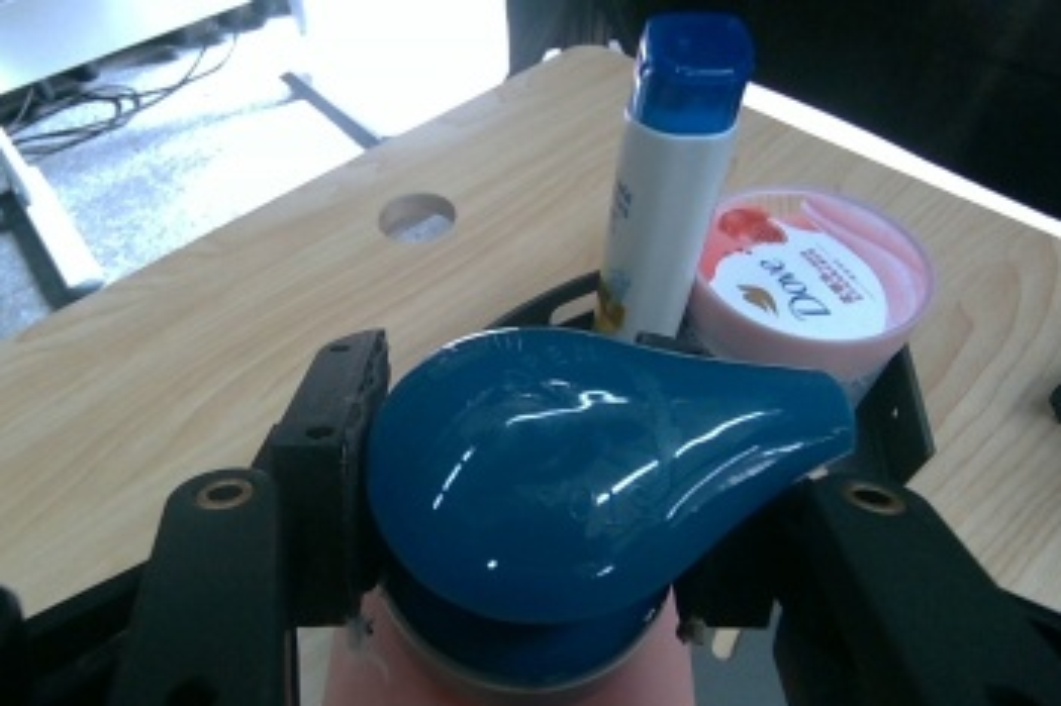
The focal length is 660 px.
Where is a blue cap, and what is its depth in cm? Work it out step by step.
Pixel: (695, 43)
Edge pixels: (636, 63), (744, 81)
Size in the image = sqrt((744 - 636)^2 + (81 - 63)^2) = 109 px
Real size ≈ 3.2 cm
Depth = focal length * real size / size in the image = 660 * 3.2 / 109 = 19.4 cm
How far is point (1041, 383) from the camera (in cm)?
31.0
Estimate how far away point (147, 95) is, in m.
1.776
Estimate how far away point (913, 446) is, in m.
0.260
